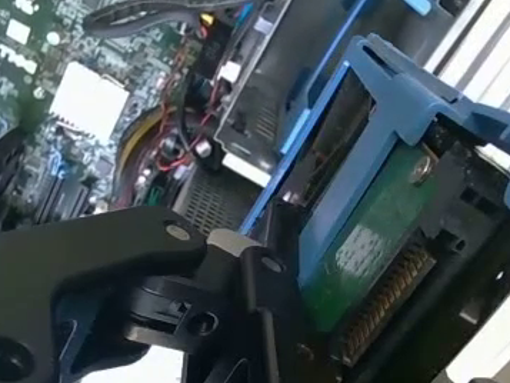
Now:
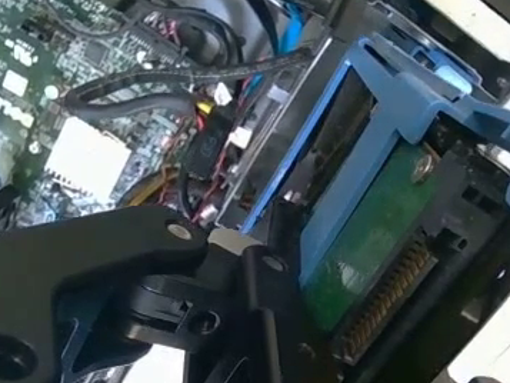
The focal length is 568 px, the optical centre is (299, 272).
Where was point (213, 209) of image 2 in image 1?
[207, 145]
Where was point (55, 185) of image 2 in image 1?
[58, 128]
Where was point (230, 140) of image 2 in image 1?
[221, 75]
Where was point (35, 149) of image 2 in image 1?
[39, 94]
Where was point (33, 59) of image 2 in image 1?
[34, 7]
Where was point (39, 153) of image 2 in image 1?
[43, 98]
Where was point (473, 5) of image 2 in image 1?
out of view
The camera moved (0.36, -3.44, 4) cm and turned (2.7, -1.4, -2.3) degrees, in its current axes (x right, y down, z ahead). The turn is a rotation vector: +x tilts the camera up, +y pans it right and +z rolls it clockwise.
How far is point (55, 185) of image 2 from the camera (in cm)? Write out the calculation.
Match in image 1: (58, 128)
Lens distortion: small
Corrected for the turn = (58, 128) rotated by (-2.7, 1.4, 2.3) degrees = (82, 148)
Parallax in y = 148 - 185 = -37 px
Pixels from centre = 148 - 272 = -124 px
Depth = (focal length * move down - pixels from centre * move ahead) / parallax = (568 * (-3.44) - (-124) * 4) / (-37) = (-1953.92 - (-496)) / (-37) = -1457.92 / (-37) = 39.4 cm
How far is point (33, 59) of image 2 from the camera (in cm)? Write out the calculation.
Match in image 1: (34, 7)
Lens distortion: small
Corrected for the turn = (34, 7) rotated by (-2.7, 1.4, 2.3) degrees = (66, 32)
Parallax in x = 66 - 33 = 33 px
Pixels from centre = 66 - 299 = -233 px
Depth = (focal length * move right - pixels from centre * move ahead) / parallax = (568 * 0.36 - (-233) * 4) / 33 = (204.48 - (-932)) / 33 = 1136.48 / 33 = 34.4 cm
